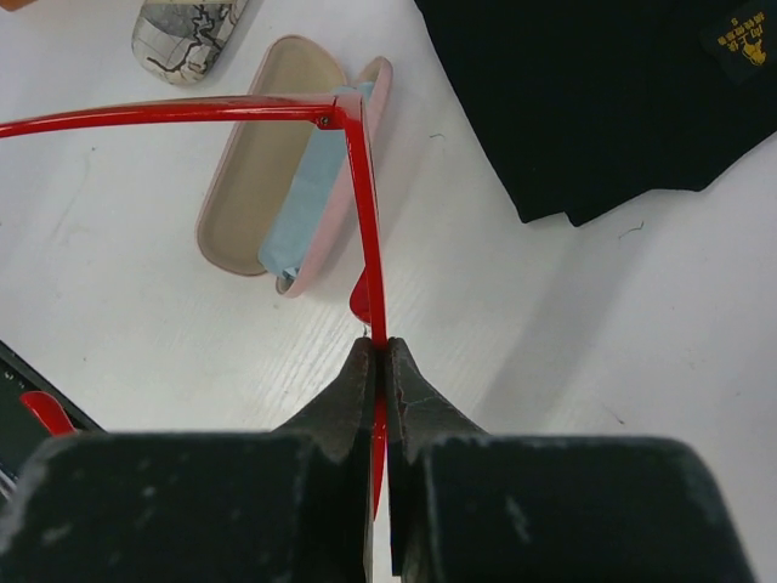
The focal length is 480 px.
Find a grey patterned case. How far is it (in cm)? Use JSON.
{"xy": [182, 35], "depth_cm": 33.4}
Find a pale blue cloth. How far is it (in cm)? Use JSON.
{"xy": [287, 243], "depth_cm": 32.0}
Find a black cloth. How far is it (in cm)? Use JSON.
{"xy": [600, 102], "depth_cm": 27.3}
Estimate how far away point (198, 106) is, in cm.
10.7
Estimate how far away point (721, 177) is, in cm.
26.9
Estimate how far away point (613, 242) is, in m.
0.280
